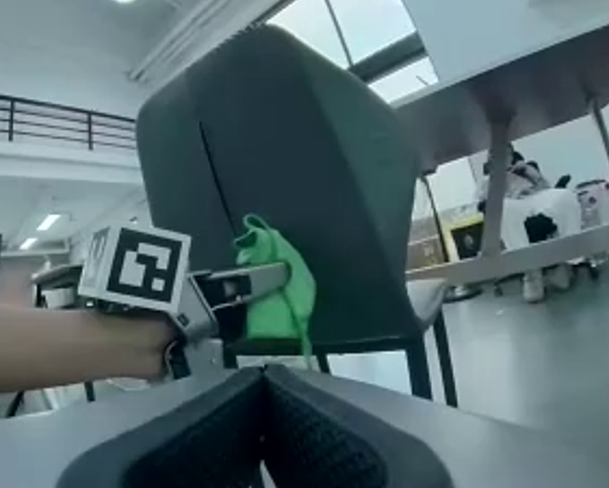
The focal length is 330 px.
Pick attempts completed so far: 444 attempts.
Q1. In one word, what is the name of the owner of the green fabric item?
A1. Unknown; the photo can't tell me who owns it.

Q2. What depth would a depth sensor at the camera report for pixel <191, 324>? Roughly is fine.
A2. roughly 252 millimeters

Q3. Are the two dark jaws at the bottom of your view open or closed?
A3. Nearly closed

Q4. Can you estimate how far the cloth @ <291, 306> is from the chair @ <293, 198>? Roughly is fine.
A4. roughly 123 millimeters

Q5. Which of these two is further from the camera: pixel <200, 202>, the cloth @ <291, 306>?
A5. pixel <200, 202>

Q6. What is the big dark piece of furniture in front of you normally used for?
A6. It is a chair, which is normally used for sitting on.

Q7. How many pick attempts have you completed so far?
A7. I have completed 444 pick attempts so far.

